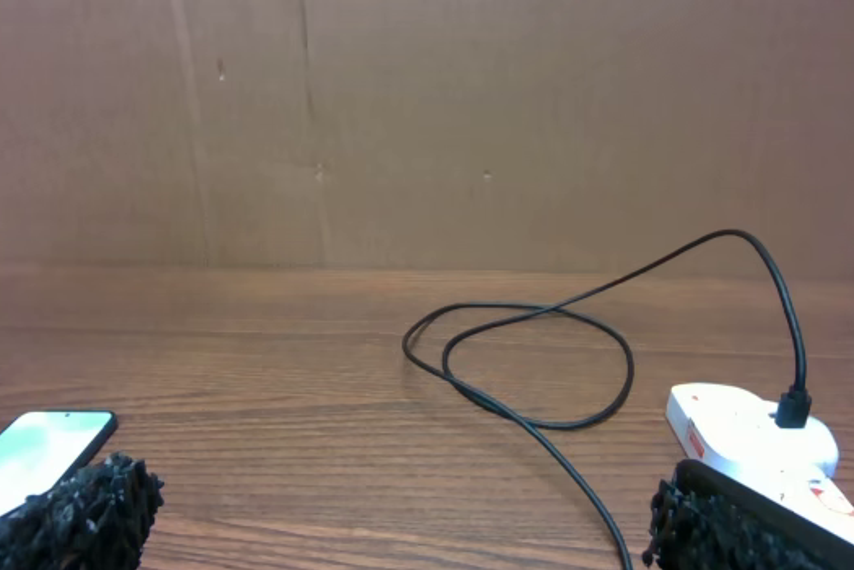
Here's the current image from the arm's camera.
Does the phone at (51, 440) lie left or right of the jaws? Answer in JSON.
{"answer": "left"}

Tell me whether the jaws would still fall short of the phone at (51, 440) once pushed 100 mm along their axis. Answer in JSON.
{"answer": true}

